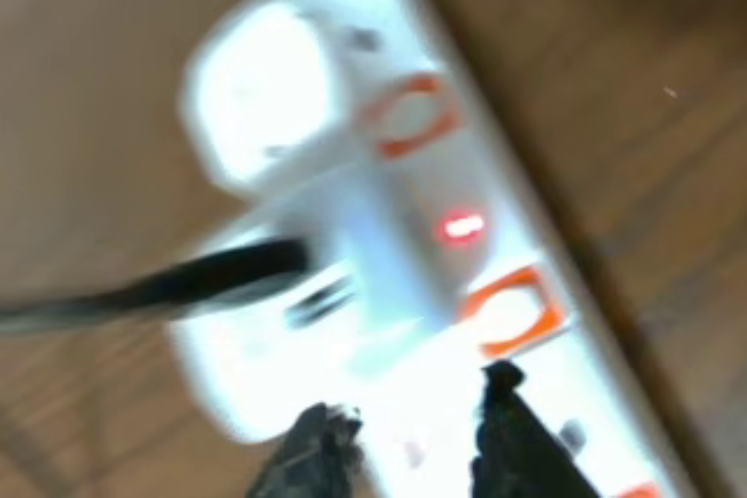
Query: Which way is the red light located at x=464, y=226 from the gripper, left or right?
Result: Right.
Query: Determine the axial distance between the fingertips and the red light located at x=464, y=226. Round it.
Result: About 9cm.
